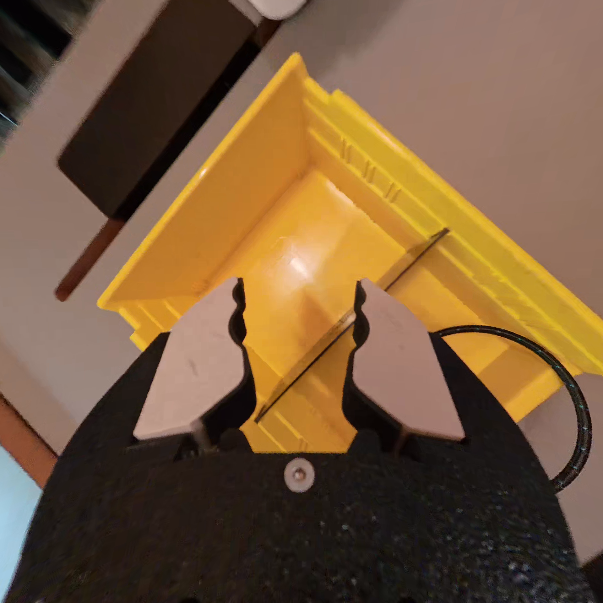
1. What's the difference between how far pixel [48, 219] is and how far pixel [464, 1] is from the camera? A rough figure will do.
3 inches
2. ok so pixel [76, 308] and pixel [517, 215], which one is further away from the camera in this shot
pixel [76, 308]
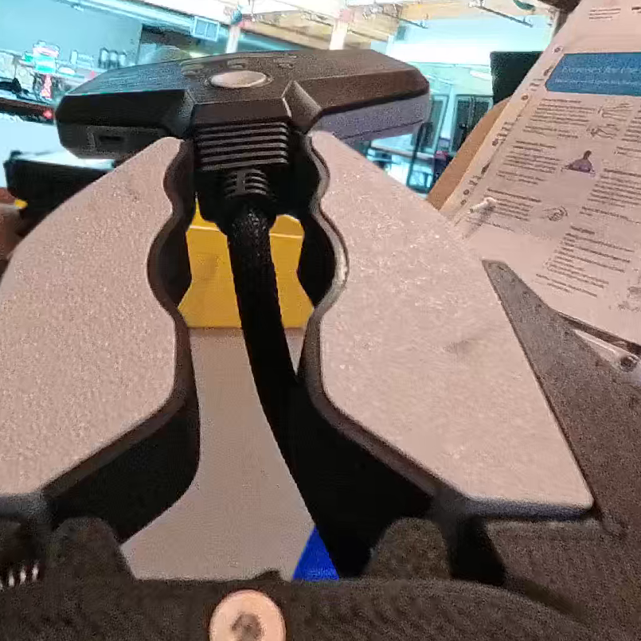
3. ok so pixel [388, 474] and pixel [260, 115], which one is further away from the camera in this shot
pixel [260, 115]
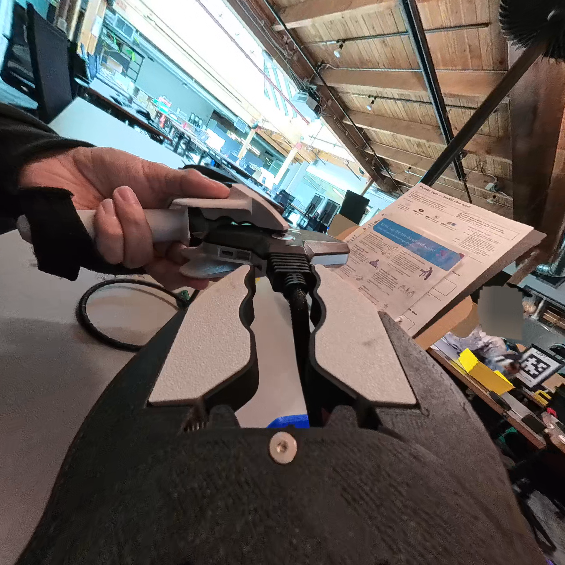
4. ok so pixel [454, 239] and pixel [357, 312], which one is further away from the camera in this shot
pixel [454, 239]
